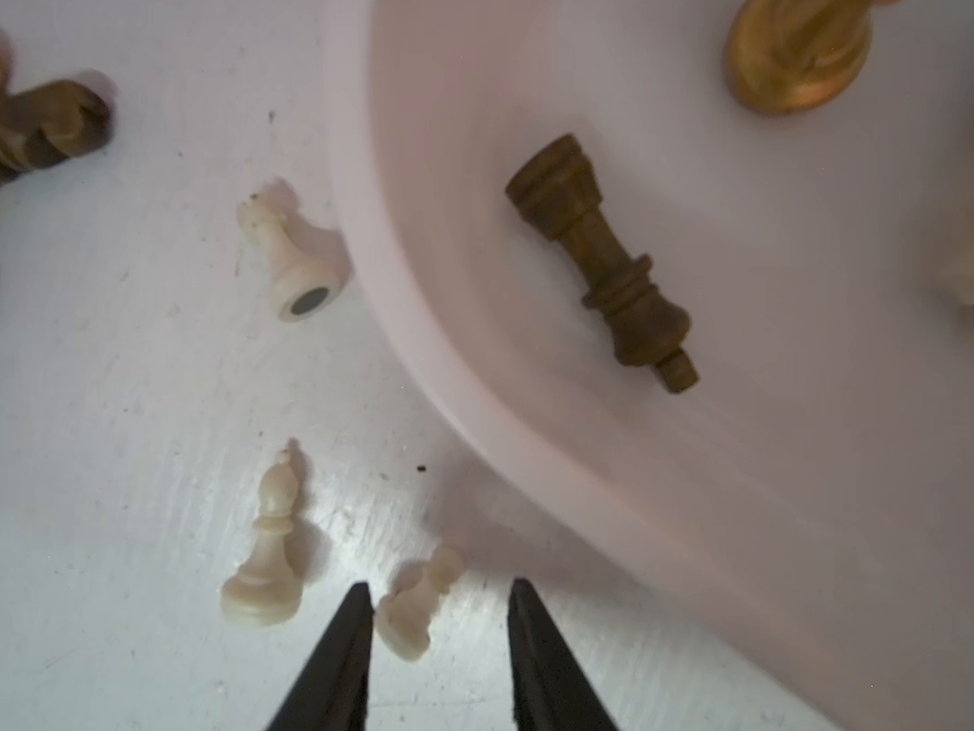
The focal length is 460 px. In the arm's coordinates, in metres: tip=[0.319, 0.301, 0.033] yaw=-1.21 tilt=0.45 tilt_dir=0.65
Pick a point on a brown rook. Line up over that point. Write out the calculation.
Brown rook: at (596, 257)
Going straight down, the gripper lands at: (459, 545)
Error right in the picture ~ 0.031 m
Error up in the picture ~ 0.068 m
Picture right, in the arm's axes = (cos(yaw), sin(yaw)) = (cos(-1.21), sin(-1.21)) = (0.353, -0.936)
Picture up, in the arm's axes = (-sin(yaw), cos(yaw)) = (0.936, 0.353)
Move = error right * picture right + error up * picture up = 0.031 * (0.353, -0.936) + 0.068 * (0.936, 0.353) = (0.075, -0.005) m
New position = tip + move = (0.319, 0.301) + (0.075, -0.005) = (0.394, 0.296) m
Length of the move = sqrt(0.075**2 + (-0.005)**2) = 0.075 m
Lined up before the move (within 0.02 m)? 0.075 >= 0.02, so no
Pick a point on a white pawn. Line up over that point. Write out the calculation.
White pawn: at (413, 609)
Going straight down, the gripper lands at: (459, 545)
Error right in the picture ~ -0.013 m
Error up in the picture ~ -0.018 m
Picture right, in the arm's axes = (cos(yaw), sin(yaw)) = (cos(-1.21), sin(-1.21)) = (0.353, -0.936)
Picture up, in the arm's axes = (-sin(yaw), cos(yaw)) = (0.936, 0.353)
Move = error right * picture right + error up * picture up = -0.013 * (0.353, -0.936) + (-0.018) * (0.936, 0.353) = (-0.021, 0.006) m
New position = tip + move = (0.319, 0.301) + (-0.021, 0.006) = (0.298, 0.307) m
Length of the move = sqrt((-0.021)**2 + 0.006**2) = 0.022 m
Lined up before the move (within 0.02 m)? 0.022 >= 0.02, so no
